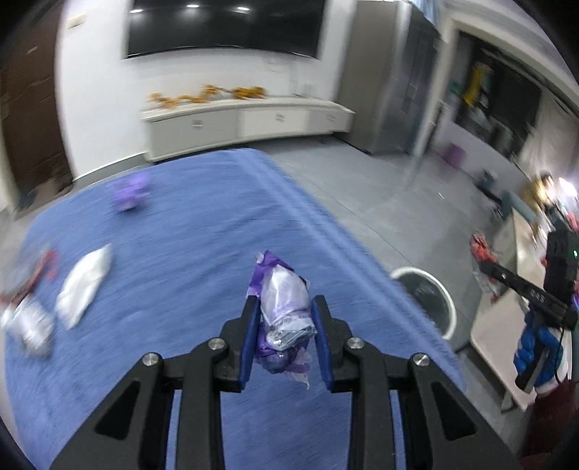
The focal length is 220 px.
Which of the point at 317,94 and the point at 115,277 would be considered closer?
the point at 115,277

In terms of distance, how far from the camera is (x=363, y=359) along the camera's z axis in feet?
0.22

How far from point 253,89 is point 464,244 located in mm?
1873

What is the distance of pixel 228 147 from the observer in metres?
1.51

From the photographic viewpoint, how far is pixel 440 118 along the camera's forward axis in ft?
8.10

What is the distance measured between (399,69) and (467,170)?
2489mm

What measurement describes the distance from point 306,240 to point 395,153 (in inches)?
99.38

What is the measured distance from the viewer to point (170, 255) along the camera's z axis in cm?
25.4

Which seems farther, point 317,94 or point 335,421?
point 317,94

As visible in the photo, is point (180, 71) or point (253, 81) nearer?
point (180, 71)

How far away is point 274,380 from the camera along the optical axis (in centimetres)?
17.3

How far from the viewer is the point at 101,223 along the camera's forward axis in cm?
26.9

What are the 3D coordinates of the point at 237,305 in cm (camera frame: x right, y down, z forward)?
(-5.1, 6.5, 22.3)

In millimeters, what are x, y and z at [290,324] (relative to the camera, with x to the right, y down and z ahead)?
(2, 37, 97)

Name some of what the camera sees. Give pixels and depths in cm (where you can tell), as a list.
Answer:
- blue rug (180, 223): 29.4 cm
- white wrapper (85, 285)
- purple wrapper (130, 191): 27.0 cm
- white low cabinet (238, 124): 130.9 cm
- light table (507, 325)

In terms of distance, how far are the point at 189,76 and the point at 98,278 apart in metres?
1.50

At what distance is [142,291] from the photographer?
0.21m

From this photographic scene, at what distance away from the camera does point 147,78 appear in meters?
0.90
